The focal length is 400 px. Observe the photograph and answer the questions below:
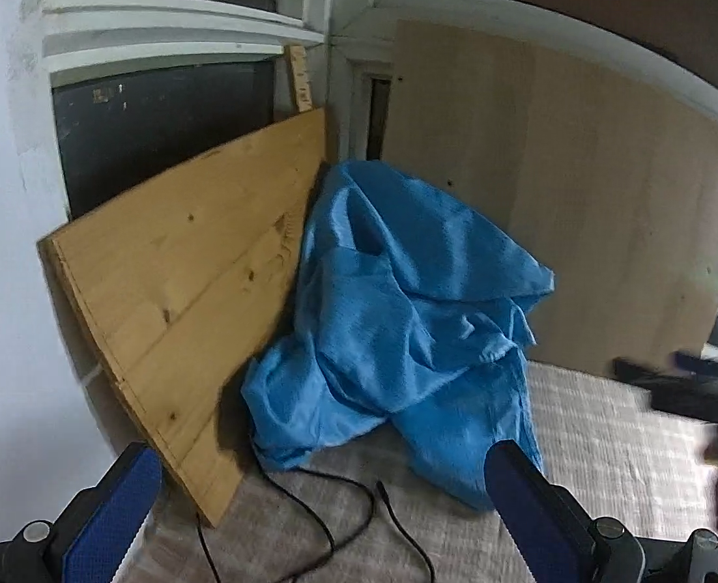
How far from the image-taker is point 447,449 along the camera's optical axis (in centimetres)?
35.9

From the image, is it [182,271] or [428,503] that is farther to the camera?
[428,503]

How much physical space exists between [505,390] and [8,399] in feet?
1.446

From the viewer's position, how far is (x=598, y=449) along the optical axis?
39.6 cm

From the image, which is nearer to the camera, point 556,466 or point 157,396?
point 157,396

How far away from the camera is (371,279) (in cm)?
42.1

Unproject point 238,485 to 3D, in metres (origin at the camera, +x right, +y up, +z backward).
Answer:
(-0.107, -0.174, -0.319)

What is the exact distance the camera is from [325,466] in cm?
35.3

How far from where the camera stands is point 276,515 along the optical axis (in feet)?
0.993

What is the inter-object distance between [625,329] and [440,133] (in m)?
0.360

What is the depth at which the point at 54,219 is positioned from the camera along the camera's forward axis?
154 millimetres

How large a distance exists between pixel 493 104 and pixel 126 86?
37.3cm

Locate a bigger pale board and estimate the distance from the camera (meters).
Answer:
[590, 212], 0.425 meters

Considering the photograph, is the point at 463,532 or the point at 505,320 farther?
the point at 505,320

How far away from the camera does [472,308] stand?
1.559 ft

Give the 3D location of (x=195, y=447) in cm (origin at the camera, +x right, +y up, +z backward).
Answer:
(-11.8, -11.2, -25.7)

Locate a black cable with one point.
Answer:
[330, 538]

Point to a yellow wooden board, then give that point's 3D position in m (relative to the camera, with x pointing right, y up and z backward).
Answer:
(186, 290), at (-0.112, 0.002, -0.244)

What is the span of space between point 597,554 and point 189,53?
0.344 metres

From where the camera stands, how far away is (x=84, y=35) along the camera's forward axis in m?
0.141
